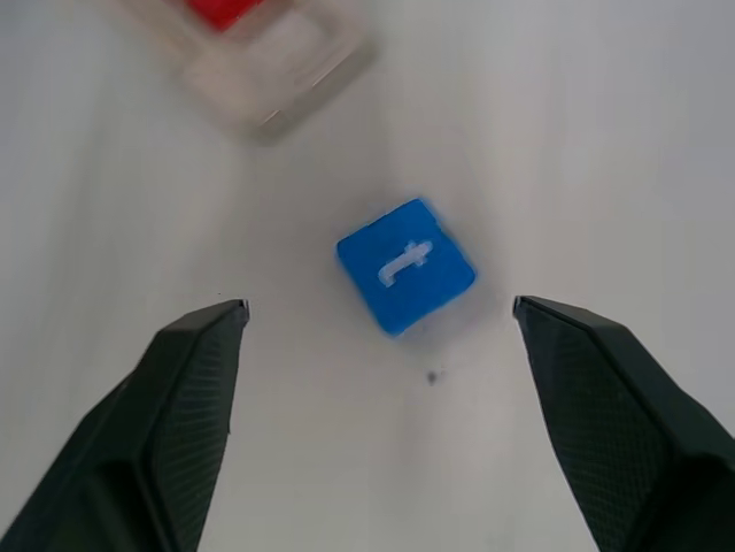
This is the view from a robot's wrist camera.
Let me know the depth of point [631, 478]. 6.2 cm
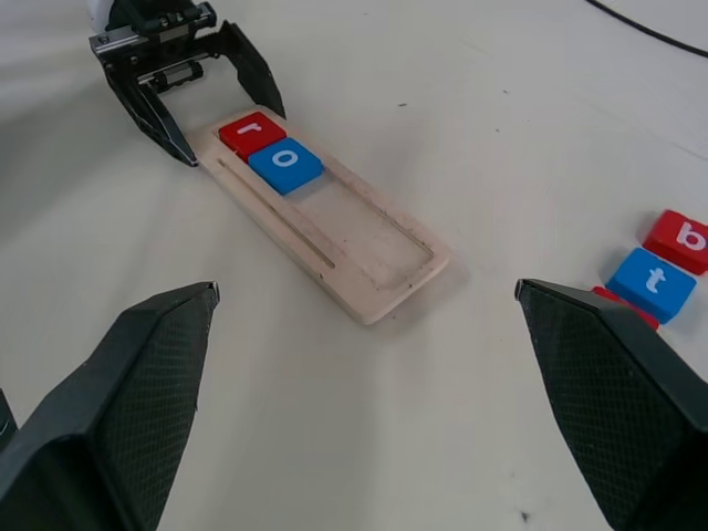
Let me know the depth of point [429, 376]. 19.8 cm
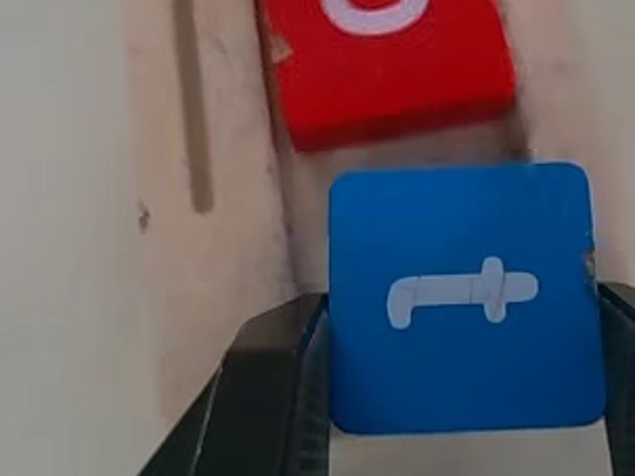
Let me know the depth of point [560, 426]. 8.9 cm
